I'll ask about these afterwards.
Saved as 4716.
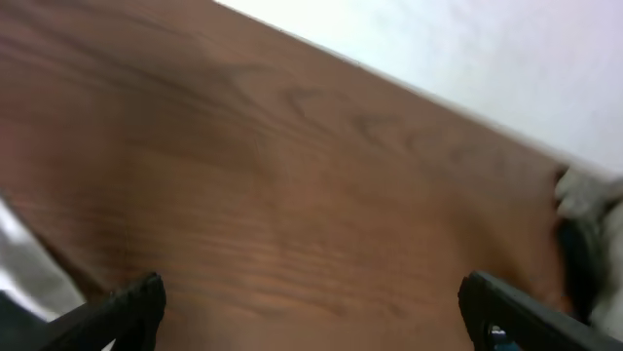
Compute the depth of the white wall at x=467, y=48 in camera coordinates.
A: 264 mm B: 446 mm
B

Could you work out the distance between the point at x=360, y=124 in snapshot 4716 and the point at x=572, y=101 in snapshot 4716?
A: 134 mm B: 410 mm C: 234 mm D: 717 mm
B

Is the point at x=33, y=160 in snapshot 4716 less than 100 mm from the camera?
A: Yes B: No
B

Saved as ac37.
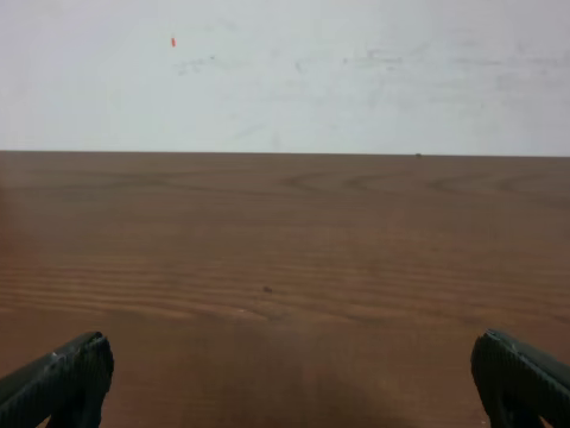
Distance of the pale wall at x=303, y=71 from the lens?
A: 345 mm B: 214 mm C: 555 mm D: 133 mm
C

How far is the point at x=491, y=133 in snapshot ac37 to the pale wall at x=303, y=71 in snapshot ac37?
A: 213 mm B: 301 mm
B

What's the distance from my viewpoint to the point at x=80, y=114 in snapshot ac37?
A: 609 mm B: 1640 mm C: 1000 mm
A

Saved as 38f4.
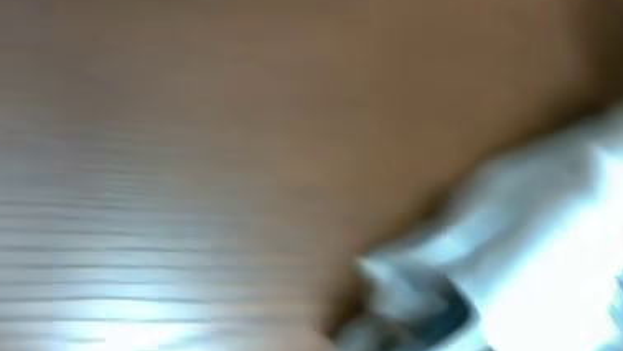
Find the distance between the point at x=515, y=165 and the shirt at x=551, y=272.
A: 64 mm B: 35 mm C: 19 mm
A

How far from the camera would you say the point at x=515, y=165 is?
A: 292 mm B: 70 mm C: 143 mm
A

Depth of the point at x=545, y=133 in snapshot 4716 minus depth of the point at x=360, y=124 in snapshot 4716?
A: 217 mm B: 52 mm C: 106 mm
A

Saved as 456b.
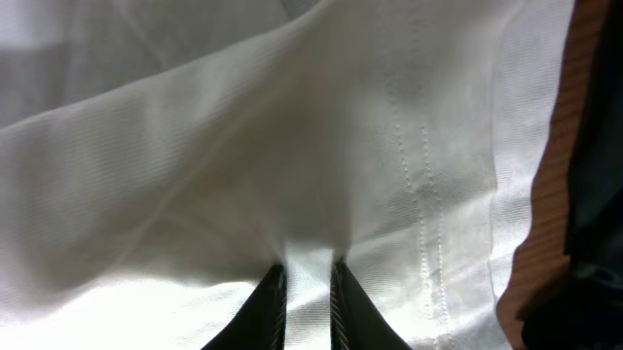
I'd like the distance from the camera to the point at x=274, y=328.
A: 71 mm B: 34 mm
A

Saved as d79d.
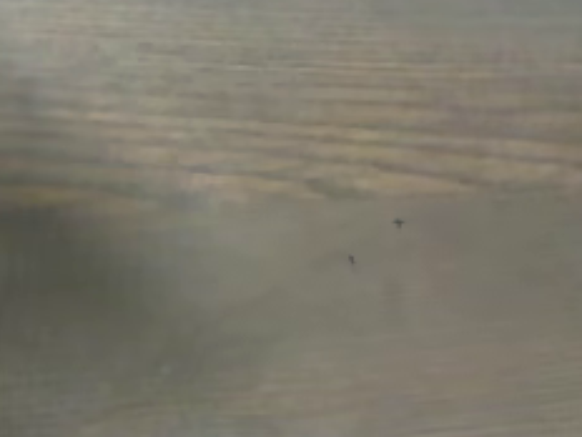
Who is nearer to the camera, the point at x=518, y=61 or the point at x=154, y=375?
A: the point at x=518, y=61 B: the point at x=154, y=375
B

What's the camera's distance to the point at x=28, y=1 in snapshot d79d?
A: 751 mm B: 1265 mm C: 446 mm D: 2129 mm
C

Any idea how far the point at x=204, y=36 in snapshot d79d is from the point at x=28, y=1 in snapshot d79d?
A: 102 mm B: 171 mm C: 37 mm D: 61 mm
A

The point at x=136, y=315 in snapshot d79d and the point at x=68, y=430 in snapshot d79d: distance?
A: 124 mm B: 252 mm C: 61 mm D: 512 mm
C

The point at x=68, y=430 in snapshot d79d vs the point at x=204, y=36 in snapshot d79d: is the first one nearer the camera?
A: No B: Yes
B

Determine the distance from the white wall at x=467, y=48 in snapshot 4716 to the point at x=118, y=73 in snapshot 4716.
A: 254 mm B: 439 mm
B

